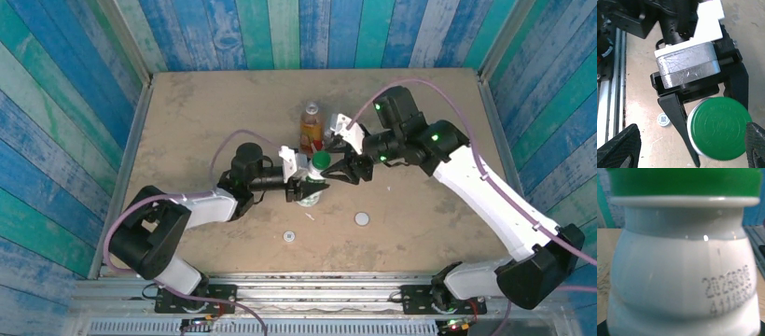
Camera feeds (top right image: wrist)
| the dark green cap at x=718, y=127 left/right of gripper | right |
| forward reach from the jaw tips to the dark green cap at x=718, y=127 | 0.007 metres |
